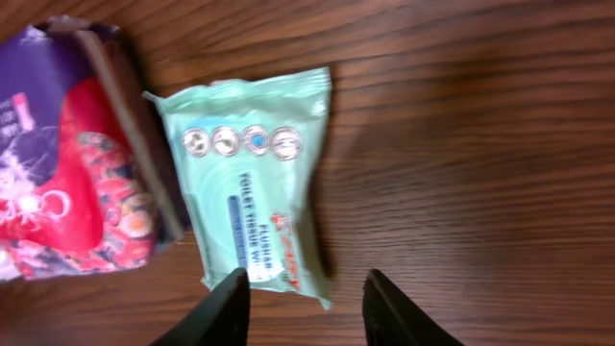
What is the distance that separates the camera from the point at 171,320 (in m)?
0.265

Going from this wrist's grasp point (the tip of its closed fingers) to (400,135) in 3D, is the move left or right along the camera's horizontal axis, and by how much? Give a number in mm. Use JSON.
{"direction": "right", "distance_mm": 45}

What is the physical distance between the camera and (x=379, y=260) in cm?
17.4

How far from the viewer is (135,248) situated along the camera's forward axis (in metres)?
0.155

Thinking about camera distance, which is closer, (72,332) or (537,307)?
(537,307)

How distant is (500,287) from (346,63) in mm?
134

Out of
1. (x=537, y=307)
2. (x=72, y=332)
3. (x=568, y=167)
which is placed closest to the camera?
(x=568, y=167)

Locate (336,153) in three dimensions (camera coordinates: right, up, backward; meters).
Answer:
(0.016, 0.009, -0.158)

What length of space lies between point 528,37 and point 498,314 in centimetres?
13.4

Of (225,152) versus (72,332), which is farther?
(72,332)

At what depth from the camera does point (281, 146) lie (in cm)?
13.4

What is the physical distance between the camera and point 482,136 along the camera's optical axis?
133 millimetres

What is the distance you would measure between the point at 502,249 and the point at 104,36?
0.729 ft

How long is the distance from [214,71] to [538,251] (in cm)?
18.1

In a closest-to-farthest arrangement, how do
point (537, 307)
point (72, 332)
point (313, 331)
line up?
point (537, 307) → point (313, 331) → point (72, 332)

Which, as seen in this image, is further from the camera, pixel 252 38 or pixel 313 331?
pixel 313 331

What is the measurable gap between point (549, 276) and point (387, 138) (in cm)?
10.0

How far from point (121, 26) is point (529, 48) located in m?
0.199

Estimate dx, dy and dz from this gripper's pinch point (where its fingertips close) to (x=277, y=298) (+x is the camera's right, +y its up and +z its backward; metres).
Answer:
(-0.018, -0.052, -0.117)

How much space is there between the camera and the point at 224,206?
0.470 ft

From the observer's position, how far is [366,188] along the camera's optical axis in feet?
0.525

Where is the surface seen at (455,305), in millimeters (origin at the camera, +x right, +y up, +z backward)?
(82, -72, -167)

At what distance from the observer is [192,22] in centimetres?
15.8

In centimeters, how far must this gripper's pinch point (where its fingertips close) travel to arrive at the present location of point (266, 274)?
6.1

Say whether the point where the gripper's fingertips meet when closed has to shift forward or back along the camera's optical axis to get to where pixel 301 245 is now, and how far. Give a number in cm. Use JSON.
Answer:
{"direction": "forward", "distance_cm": 5.6}

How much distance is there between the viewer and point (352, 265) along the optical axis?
0.181 m

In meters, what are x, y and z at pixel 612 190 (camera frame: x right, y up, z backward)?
(0.124, -0.008, -0.124)
